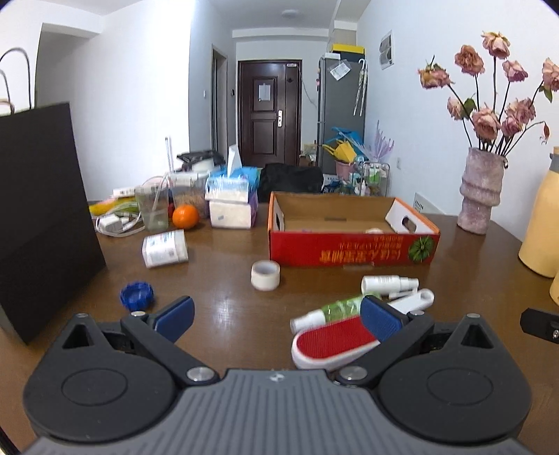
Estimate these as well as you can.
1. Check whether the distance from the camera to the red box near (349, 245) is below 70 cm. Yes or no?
Yes.
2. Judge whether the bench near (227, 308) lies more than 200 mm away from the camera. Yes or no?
Yes.
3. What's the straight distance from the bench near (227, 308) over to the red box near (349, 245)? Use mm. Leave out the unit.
227
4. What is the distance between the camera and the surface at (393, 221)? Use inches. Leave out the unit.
24.3
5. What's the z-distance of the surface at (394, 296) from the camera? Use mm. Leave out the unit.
371
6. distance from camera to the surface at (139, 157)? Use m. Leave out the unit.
2.713
